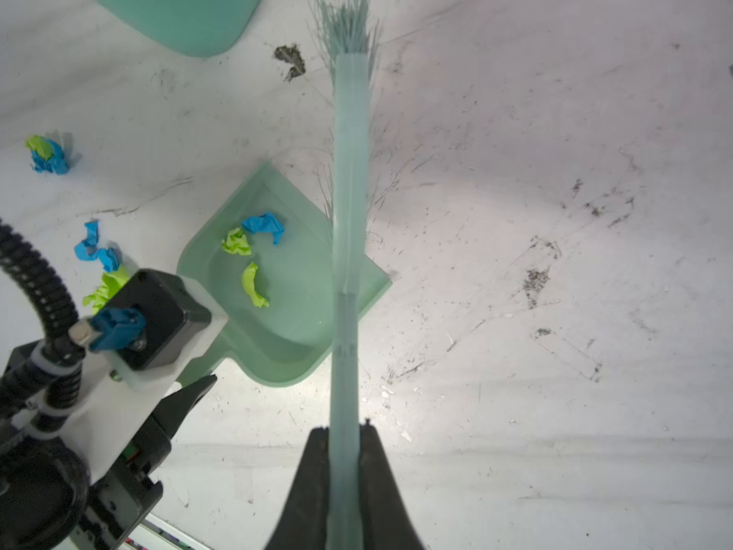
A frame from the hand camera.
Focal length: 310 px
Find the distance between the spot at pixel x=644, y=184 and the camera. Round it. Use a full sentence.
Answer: From where the picture was taken, the spot at pixel x=644, y=184 is about 23 cm away.
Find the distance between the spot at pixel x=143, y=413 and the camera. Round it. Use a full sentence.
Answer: From where the picture was taken, the spot at pixel x=143, y=413 is about 14 cm away.
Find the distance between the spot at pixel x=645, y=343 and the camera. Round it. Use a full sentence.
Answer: From where the picture was taken, the spot at pixel x=645, y=343 is about 23 cm away.
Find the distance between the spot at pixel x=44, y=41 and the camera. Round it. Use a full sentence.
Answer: From where the picture was taken, the spot at pixel x=44, y=41 is about 28 cm away.
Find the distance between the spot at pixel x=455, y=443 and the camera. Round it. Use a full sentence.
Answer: From where the picture was taken, the spot at pixel x=455, y=443 is about 26 cm away.
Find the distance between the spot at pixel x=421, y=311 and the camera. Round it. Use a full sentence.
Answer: From where the picture was taken, the spot at pixel x=421, y=311 is about 25 cm away.
